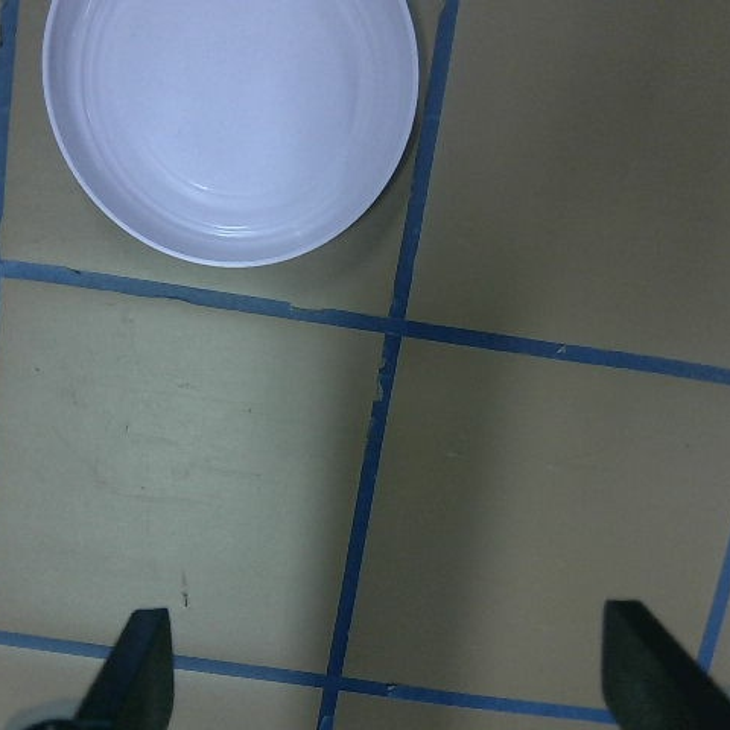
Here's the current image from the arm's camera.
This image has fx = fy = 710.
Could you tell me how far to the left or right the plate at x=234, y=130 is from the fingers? 67mm to the left
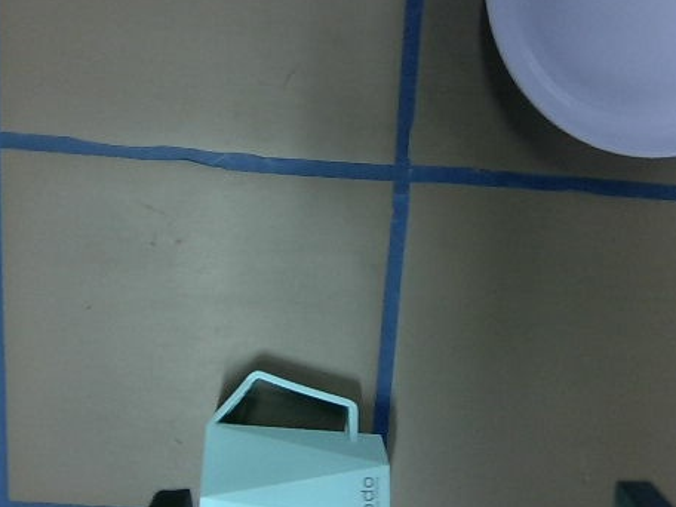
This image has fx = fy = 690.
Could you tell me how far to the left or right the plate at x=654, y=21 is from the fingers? 164mm to the right
